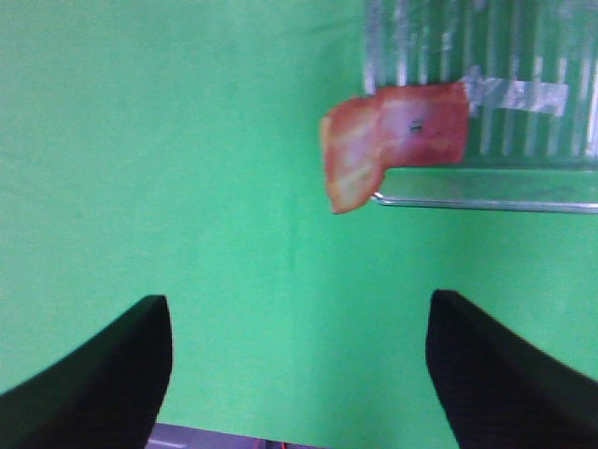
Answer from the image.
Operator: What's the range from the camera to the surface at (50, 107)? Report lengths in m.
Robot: 0.285 meters
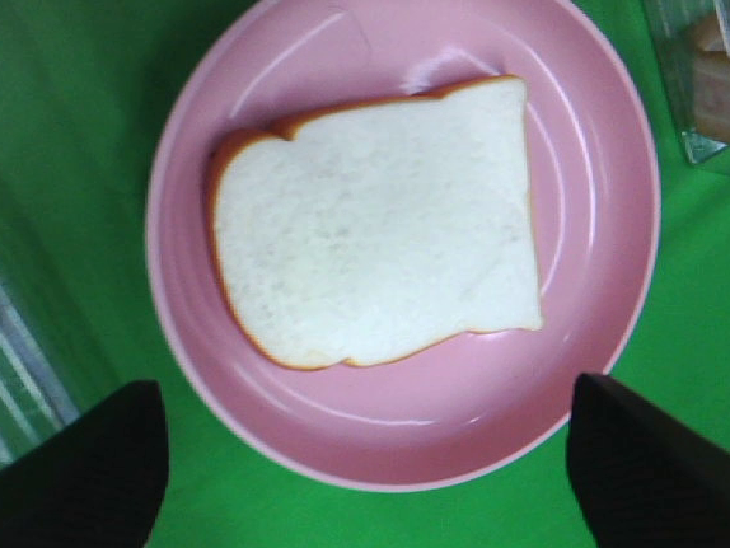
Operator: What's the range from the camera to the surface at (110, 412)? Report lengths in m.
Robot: 0.102 meters
